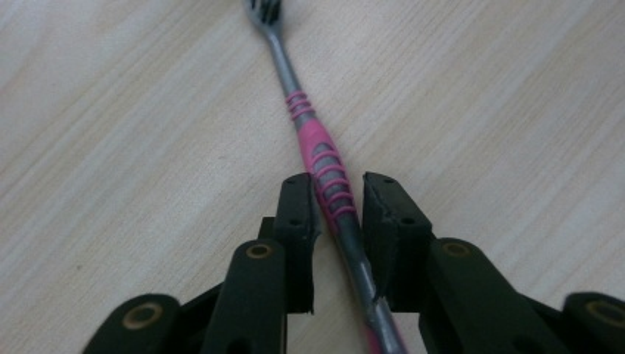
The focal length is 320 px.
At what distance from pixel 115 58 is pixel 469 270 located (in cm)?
13.5

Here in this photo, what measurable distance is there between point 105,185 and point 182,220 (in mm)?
32

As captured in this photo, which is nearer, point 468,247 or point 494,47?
point 468,247

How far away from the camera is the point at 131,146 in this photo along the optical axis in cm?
11.8

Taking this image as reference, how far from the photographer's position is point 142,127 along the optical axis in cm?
11.8

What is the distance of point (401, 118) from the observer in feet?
0.382

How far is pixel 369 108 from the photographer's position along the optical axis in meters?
0.117

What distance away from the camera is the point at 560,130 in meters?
0.115

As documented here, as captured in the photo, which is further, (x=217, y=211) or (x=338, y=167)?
(x=217, y=211)

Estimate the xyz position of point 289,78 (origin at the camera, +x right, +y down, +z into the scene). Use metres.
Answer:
(-0.008, -0.036, 0.117)

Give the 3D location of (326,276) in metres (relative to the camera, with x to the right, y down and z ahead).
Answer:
(0.006, 0.036, 0.114)

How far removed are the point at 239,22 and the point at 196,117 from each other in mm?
39

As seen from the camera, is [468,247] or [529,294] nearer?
[468,247]

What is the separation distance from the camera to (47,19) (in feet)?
0.398

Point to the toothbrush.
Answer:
(295, 103)

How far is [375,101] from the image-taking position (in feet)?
0.384

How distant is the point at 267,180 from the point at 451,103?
0.073 metres

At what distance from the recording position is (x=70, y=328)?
0.115 meters
